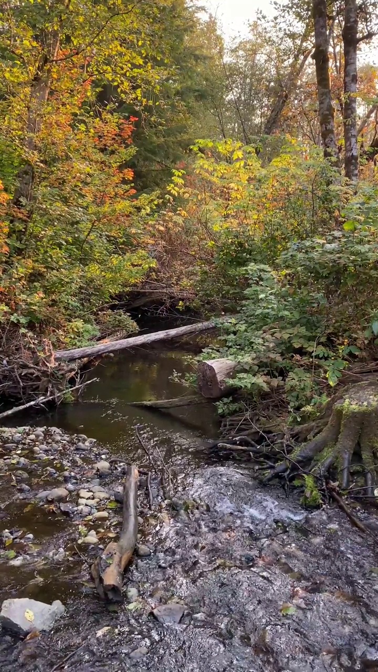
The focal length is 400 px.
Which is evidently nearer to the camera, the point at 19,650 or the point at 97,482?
the point at 19,650

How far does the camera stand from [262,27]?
20.0 meters

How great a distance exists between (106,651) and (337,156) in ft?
38.7

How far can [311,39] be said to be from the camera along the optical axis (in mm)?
16844

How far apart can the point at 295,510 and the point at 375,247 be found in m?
3.33

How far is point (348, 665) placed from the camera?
247 centimetres

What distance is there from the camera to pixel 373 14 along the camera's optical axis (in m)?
11.7

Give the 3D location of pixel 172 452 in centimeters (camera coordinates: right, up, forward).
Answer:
(-24, -168, 569)

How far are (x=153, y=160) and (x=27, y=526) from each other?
15.4m

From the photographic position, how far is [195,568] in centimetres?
335

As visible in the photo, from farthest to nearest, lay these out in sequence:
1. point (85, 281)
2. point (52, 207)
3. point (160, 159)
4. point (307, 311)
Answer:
1. point (160, 159)
2. point (85, 281)
3. point (52, 207)
4. point (307, 311)

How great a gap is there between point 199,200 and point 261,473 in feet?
35.6

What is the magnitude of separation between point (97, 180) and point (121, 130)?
4.19 metres

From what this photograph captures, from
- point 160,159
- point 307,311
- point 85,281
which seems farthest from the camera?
point 160,159

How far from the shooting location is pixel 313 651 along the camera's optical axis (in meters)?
2.57

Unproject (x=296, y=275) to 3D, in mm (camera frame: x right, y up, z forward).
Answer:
(1742, 984, 6422)

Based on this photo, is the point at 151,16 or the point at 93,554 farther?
the point at 151,16

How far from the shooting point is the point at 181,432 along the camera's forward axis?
6.45 m

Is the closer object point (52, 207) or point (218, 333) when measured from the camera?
point (52, 207)

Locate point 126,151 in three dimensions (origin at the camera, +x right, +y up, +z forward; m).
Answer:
(-2.05, 6.02, 12.95)

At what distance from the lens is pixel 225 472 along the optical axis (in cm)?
500

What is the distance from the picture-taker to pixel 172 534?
378 centimetres

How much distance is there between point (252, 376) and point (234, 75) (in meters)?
18.9
